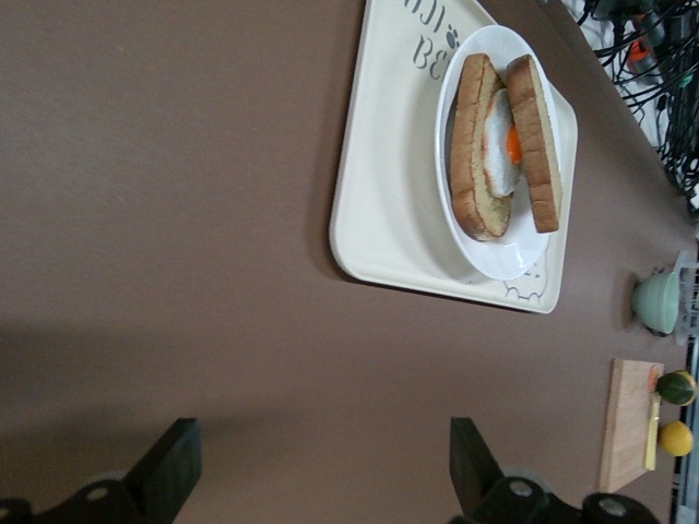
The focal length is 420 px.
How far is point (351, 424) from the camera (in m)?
0.31
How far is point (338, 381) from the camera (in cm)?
30.1
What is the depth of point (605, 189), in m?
0.67
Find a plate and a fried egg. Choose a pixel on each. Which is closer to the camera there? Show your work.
Plate: pixel (504, 259), depth ≈ 40.6 cm
Fried egg: pixel (500, 142), depth ≈ 36.3 cm
Comparison: 36.3 < 40.6
Answer: fried egg
